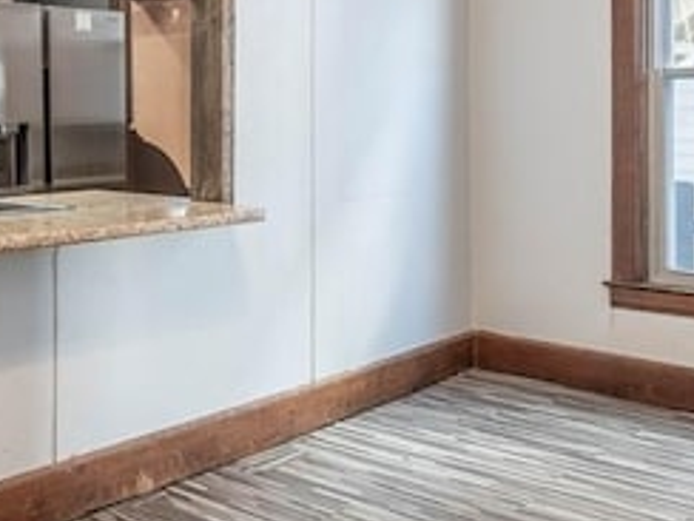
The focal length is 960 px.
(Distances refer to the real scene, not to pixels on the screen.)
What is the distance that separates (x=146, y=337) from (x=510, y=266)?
208cm

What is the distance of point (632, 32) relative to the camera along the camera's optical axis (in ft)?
13.7

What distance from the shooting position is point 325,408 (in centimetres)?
387

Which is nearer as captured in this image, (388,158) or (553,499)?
(553,499)

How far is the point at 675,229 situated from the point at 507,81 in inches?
37.7

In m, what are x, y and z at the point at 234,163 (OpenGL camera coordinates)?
(-0.40, 0.34, -3.36)

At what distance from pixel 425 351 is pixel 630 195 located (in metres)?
1.10

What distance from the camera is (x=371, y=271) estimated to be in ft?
13.4

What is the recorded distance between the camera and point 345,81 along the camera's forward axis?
3863mm

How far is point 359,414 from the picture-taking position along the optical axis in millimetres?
4038

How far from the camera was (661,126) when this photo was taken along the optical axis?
14.0 ft

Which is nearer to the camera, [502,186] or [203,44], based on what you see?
[203,44]

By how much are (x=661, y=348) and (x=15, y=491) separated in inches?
108

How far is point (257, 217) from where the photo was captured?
295cm

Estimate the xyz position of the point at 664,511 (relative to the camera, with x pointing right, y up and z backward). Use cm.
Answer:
(93, -73, -321)

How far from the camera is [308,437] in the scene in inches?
148

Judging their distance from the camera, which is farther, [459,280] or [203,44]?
[459,280]

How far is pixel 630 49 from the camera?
4.18 meters

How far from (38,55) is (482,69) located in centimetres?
210

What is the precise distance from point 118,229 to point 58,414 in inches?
29.3

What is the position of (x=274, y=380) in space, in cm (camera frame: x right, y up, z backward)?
(-28, -43, -365)
